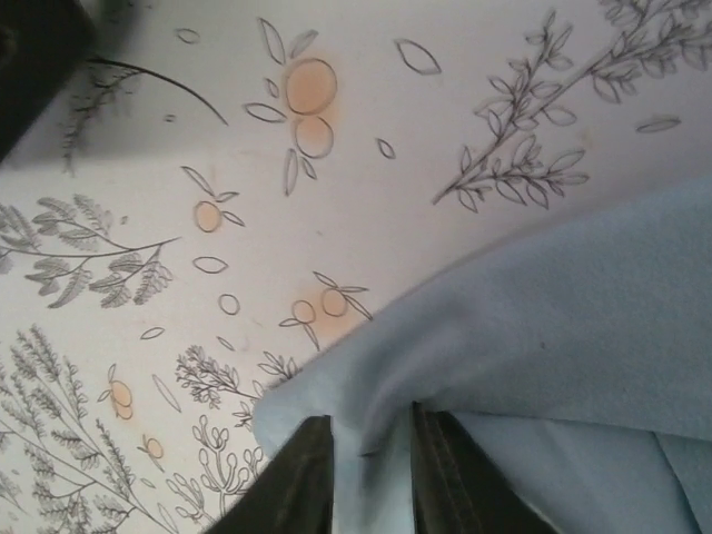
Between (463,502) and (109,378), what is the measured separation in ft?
0.438

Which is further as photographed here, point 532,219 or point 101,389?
point 101,389

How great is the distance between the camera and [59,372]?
0.169 m

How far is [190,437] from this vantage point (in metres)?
0.143

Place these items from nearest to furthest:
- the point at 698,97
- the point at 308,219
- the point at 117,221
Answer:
the point at 698,97, the point at 308,219, the point at 117,221

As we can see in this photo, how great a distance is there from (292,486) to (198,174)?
82 millimetres

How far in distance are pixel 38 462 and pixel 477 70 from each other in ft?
0.701

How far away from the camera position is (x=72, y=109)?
135 millimetres

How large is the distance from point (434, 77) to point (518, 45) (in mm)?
15

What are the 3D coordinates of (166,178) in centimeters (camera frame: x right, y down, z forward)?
(-4.9, -2.3, 12.5)

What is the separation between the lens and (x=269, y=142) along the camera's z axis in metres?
0.108

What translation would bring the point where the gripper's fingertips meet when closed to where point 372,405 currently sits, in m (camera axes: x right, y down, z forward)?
(-0.002, -0.005, 0.008)

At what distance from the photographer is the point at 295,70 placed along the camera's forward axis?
3.96 inches

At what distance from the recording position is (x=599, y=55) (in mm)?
75

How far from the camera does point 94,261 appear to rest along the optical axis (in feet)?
0.479

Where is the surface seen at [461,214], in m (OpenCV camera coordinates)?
(0.020, -0.010, 0.091)

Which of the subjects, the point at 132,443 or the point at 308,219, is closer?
the point at 308,219

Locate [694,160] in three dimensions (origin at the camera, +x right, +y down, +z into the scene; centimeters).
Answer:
(5.3, -1.7, 7.2)

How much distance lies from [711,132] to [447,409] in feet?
0.216

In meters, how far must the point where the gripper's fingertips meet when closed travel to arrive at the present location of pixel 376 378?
0.013

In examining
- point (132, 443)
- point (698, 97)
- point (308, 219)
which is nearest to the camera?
point (698, 97)

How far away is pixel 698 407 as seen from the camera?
76 mm

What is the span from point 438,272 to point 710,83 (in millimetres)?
53

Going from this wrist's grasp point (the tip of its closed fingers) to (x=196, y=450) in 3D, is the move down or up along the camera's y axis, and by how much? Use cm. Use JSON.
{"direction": "down", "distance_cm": 2.0}

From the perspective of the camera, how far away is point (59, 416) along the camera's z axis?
0.175 meters

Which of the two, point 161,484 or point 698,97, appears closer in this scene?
point 698,97

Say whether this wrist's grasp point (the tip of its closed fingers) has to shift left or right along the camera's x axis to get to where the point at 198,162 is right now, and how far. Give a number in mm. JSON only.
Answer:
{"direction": "left", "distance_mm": 44}
